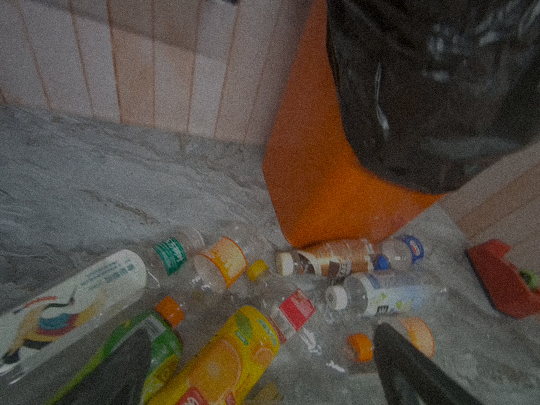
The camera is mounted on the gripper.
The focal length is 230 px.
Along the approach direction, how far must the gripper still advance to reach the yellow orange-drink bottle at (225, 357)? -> 2.9 in
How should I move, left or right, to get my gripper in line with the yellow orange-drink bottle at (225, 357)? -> left
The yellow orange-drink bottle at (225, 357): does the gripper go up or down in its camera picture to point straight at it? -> down
